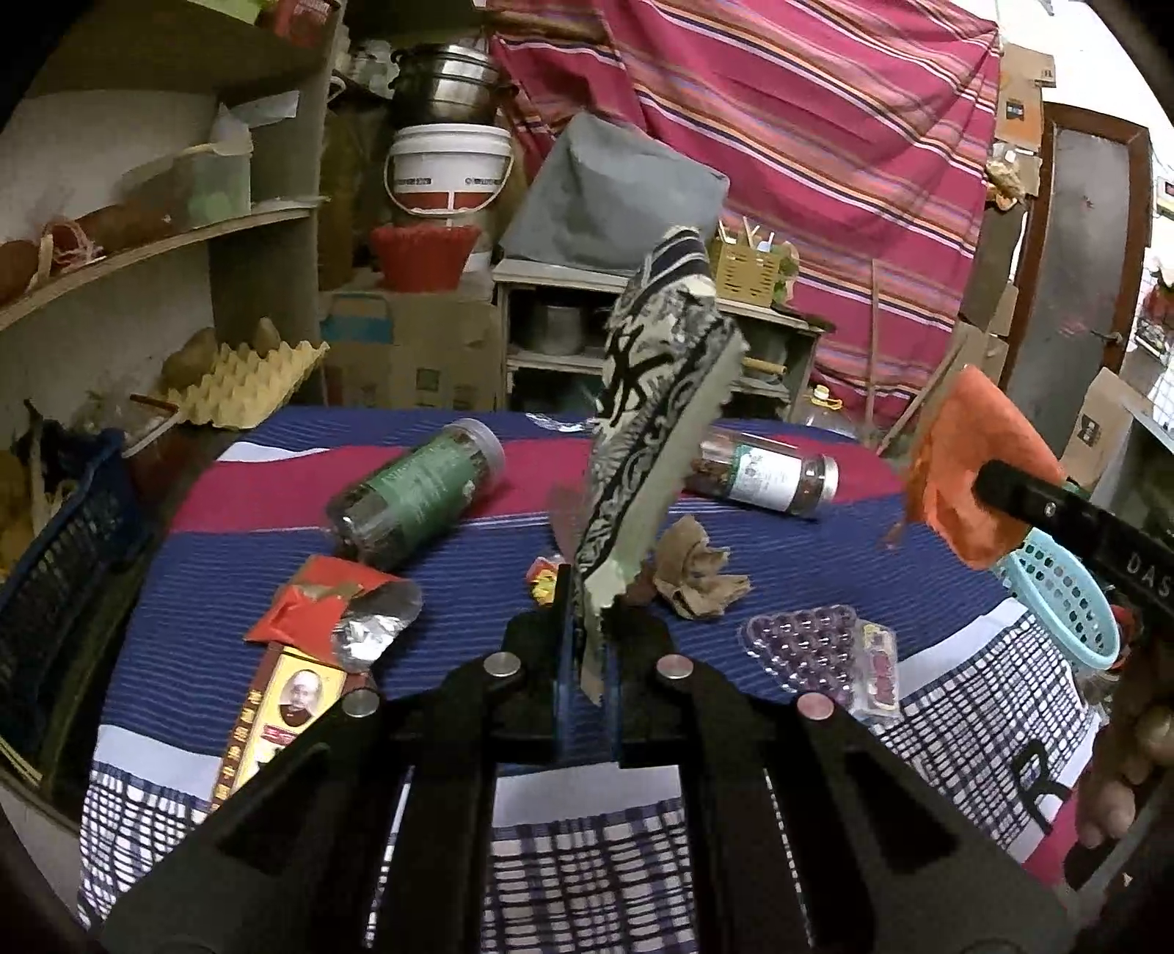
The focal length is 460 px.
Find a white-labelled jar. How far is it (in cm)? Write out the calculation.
Position in the image: (770, 477)
Endpoints: (755, 509), (772, 441)
Size in pixels = √((772 - 755)² + (509 - 441)²) = 70 px
Physical size ≈ 5.8 cm
Depth = focal length · physical size / size in pixels = 460 · 5.8 / 70 = 38.1 cm
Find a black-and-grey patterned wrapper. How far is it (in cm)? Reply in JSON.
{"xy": [653, 411], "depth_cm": 8.5}
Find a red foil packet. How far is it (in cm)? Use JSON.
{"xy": [329, 610], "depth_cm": 17.9}
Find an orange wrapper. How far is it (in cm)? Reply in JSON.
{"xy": [968, 461], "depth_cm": 13.9}
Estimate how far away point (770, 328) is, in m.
1.010
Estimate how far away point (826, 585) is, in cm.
30.2
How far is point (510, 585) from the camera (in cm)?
27.6
